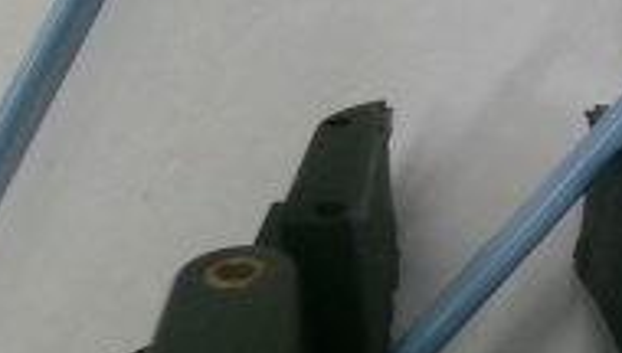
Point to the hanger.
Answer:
[525,246]

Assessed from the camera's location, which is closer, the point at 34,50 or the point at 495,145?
the point at 495,145

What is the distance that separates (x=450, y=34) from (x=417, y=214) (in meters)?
0.03

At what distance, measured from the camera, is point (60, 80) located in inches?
5.18

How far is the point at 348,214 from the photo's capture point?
0.07m

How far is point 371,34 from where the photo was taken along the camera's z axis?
122 millimetres

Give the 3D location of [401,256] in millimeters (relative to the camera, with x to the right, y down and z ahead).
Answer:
(14, 12, 110)

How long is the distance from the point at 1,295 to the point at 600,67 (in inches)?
4.06

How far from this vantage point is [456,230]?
0.359ft

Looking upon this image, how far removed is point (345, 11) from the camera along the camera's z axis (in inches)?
4.91

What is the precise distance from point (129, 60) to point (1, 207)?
32 millimetres

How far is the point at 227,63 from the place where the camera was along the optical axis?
0.415ft

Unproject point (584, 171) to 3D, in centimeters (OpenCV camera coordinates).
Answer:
(3.3, -0.1, 8.2)

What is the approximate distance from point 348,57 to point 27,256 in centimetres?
6.1

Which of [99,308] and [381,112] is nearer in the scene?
[381,112]

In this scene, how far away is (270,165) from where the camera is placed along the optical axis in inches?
4.69

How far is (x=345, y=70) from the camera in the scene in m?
0.12
